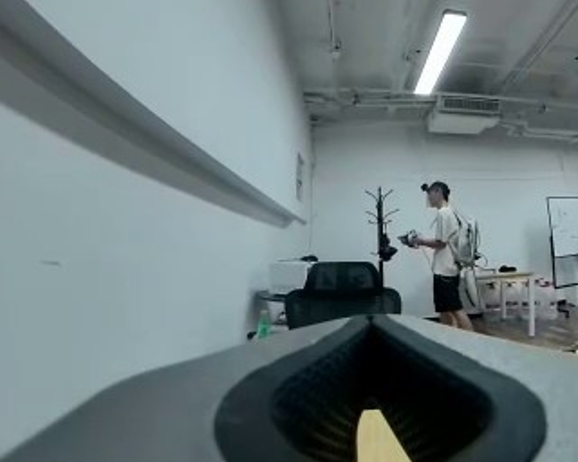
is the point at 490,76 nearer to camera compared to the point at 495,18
no
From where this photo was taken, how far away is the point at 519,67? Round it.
about 2.3 m
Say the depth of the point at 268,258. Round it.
about 2.6 m
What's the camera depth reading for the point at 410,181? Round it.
about 3.7 m
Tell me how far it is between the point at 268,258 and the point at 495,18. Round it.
about 3.5 m
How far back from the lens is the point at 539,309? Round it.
about 2.8 m
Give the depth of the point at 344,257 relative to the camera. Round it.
about 3.8 m
